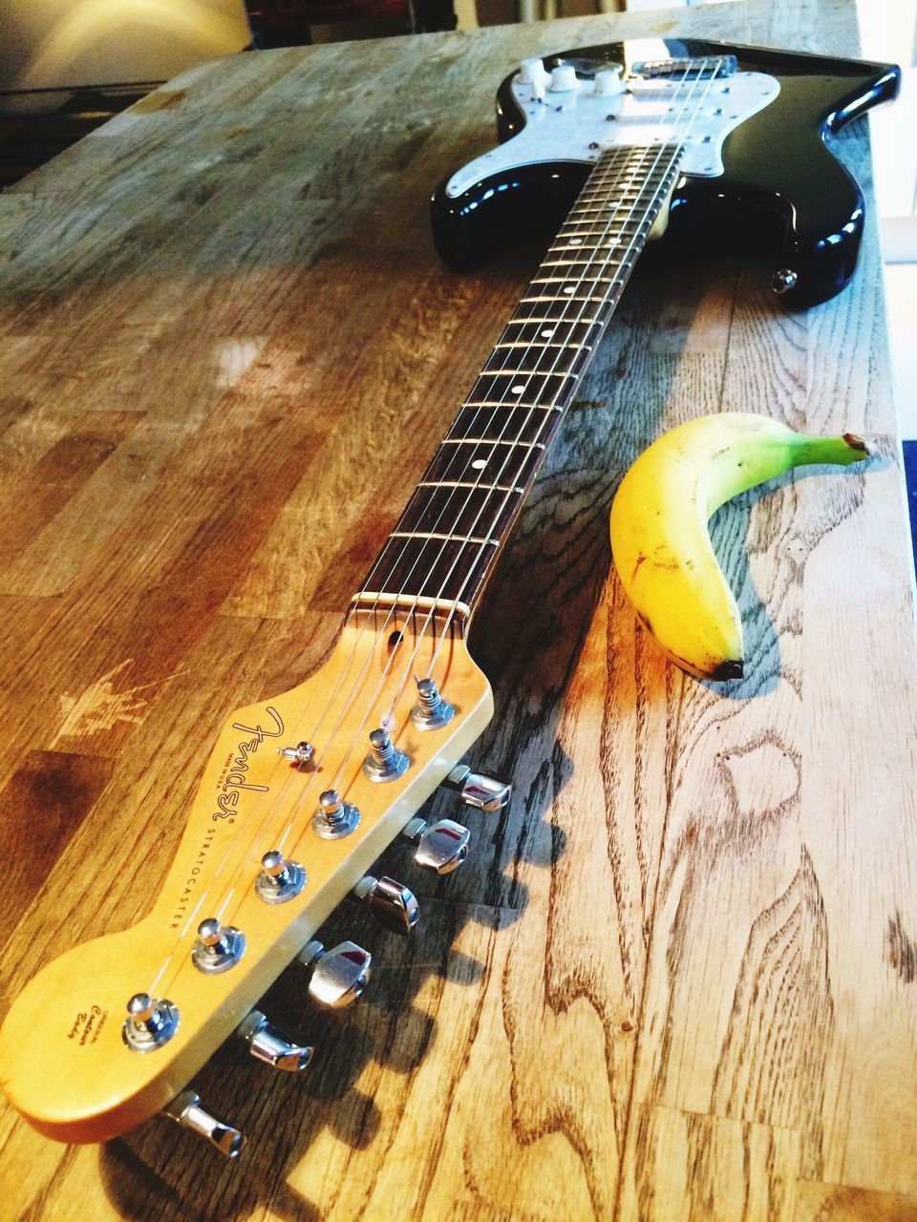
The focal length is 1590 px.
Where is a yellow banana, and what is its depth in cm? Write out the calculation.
Location: (682, 529)
Edges: (655, 640), (746, 412)
Span in the image = sqrt((746 - 655)**2 + (640 - 412)**2) = 245 px
Physical span ~ 11.1 cm
Depth = focal length * physical span / span in the image = 1590 * 11.1 / 245 = 72.0 cm
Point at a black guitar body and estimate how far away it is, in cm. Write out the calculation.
Location: (721, 208)
Edges: (432, 204), (894, 94)
Span in the image = sqrt((894 - 432)**2 + (204 - 94)**2) = 475 px
Physical span ~ 29.6 cm
Depth = focal length * physical span / span in the image = 1590 * 29.6 / 475 = 99.1 cm
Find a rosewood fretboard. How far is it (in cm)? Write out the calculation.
Location: (522, 393)
Edges: (409, 606), (665, 144)
Span in the image = sqrt((665 - 409)**2 + (606 - 144)**2) = 528 px
Physical span ~ 25.7 cm
Depth = focal length * physical span / span in the image = 1590 * 25.7 / 528 = 77.4 cm
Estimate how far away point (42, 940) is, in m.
0.634
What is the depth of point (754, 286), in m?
0.970
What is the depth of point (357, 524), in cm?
81.8
